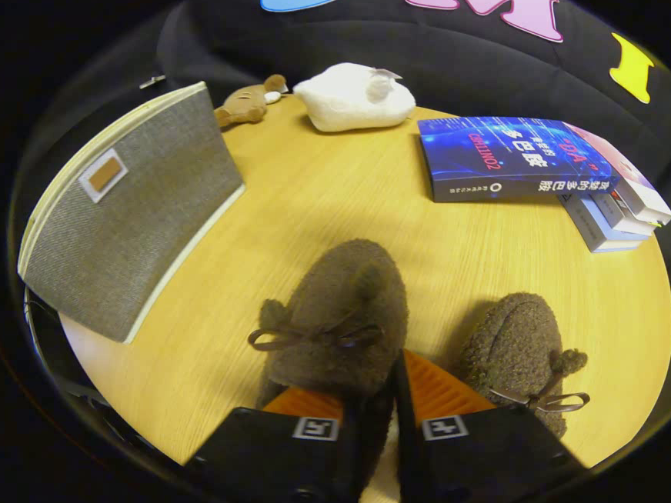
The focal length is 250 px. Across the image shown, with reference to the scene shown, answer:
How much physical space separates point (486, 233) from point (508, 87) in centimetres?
46.9

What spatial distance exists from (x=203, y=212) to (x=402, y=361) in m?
0.26

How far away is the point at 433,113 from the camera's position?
435 millimetres

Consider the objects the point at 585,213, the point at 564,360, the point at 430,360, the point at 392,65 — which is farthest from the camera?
the point at 392,65

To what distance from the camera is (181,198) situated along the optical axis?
218 mm

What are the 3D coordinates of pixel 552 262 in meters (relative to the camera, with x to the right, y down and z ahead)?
(0.234, 0.014, 0.201)

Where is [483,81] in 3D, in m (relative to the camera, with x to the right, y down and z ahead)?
(0.303, -0.445, 0.366)

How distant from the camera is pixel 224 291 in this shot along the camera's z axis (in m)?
0.22

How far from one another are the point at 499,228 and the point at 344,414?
260 mm

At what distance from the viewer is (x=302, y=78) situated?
21.71 inches

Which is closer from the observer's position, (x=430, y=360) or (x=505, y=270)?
(x=430, y=360)

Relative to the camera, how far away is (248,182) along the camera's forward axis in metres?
0.32

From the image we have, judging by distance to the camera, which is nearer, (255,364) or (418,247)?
(255,364)

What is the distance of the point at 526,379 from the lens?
0.308 feet

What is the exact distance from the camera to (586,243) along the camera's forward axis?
8.06 inches

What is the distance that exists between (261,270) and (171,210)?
118mm

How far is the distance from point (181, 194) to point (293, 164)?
171mm

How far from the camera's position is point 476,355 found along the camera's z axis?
0.402 feet

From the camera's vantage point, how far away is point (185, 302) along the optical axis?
0.720 feet

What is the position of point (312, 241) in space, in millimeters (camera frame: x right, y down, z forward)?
(-23, -12, 251)

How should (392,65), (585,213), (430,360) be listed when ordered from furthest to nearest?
(392,65) > (585,213) > (430,360)

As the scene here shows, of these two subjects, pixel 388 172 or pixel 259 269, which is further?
pixel 388 172

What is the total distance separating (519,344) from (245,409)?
0.485 feet
